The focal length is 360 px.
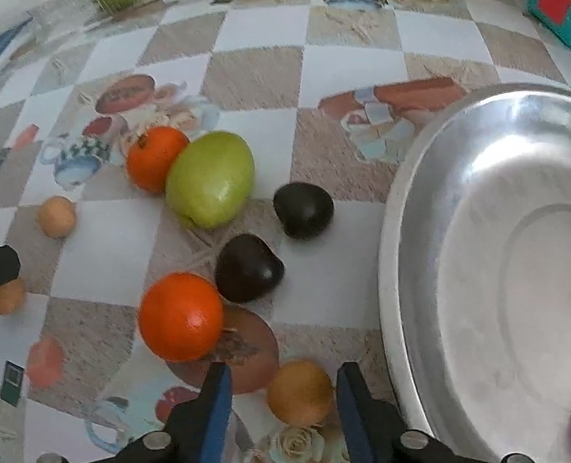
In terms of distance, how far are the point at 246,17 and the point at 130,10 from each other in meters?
0.16

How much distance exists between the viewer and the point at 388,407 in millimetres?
86

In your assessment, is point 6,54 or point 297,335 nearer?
point 297,335

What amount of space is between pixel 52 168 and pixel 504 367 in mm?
300

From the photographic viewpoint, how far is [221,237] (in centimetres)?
17.5

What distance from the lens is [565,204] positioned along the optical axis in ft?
0.52

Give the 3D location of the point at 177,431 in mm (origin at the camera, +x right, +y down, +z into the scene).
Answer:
(-27, 48, 76)

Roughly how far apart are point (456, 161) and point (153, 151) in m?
0.15

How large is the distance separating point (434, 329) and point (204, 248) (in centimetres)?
11.2

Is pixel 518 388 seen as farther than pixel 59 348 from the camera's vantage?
No

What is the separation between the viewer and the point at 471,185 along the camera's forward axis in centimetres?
16.4

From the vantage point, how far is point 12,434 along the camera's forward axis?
0.459 ft

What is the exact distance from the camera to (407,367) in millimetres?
107

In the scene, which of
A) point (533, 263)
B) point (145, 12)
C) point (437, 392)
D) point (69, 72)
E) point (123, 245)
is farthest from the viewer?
point (145, 12)

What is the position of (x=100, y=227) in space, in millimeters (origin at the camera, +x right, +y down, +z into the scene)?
(-106, -5, 190)

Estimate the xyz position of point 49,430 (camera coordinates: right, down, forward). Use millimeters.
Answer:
(-125, 100, 139)

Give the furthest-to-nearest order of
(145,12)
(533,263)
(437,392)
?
(145,12), (533,263), (437,392)

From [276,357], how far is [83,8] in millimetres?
491

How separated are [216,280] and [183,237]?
0.04 m

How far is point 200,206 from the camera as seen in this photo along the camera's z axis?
152 mm

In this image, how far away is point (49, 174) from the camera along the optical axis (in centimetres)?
22.0

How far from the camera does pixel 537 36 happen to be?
8.79 inches

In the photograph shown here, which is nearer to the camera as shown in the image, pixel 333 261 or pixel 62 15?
pixel 333 261
